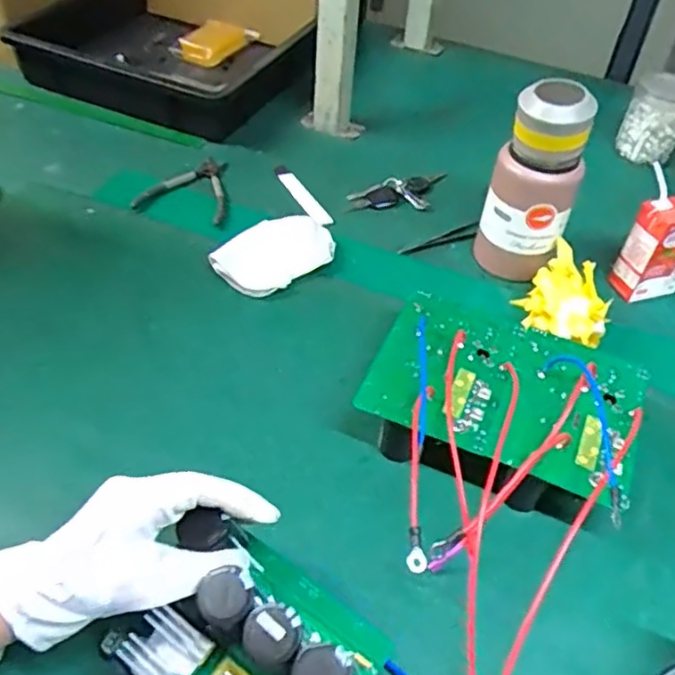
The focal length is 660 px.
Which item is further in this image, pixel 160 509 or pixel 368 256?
pixel 368 256

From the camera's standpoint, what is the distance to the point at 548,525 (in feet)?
1.744

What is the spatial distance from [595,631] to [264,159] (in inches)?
25.11

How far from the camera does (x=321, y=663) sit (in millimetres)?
359

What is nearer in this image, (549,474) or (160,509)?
(160,509)

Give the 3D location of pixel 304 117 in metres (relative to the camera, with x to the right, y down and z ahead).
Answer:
(-0.047, -0.307, 0.923)

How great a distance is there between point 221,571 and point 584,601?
0.852 ft

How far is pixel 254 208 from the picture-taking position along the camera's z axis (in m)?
0.768

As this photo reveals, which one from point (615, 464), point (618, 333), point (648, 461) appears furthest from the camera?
point (618, 333)

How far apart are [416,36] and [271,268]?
646 millimetres

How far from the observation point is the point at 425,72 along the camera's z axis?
1074 mm

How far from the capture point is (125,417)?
0.580 m

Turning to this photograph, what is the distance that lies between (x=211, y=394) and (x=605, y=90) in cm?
82.3

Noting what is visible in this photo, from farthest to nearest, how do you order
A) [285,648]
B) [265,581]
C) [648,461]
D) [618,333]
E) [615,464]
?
[618,333], [648,461], [615,464], [265,581], [285,648]

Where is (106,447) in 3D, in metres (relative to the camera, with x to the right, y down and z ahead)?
(-0.190, 0.091, 0.546)

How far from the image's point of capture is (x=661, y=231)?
2.185 ft

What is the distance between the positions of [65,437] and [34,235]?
26.7 cm

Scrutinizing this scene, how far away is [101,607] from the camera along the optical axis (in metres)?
0.381

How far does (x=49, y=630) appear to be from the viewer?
0.383 meters

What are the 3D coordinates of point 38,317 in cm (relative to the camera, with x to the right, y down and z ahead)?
(-30.0, -2.0, 66.5)

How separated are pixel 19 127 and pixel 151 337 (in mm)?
406

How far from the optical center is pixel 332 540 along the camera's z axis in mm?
507

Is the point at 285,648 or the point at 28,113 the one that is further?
the point at 28,113
